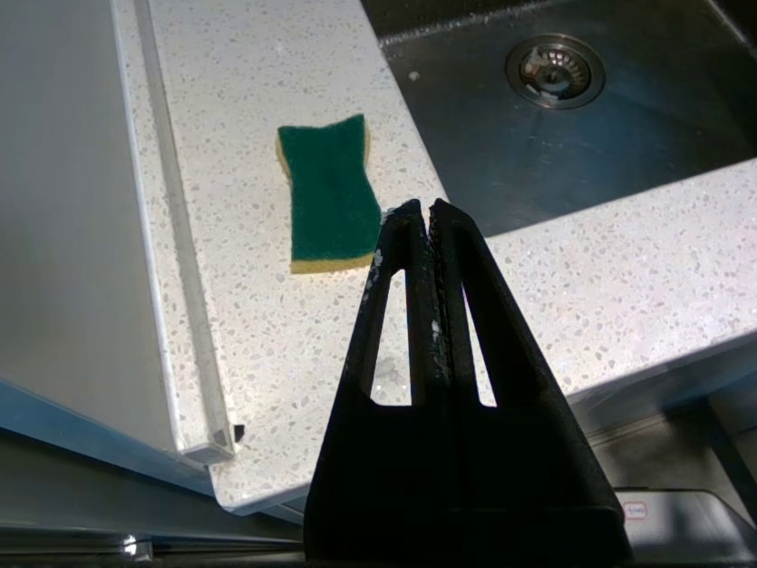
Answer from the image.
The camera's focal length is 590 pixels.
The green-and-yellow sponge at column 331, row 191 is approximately 50 mm in width.
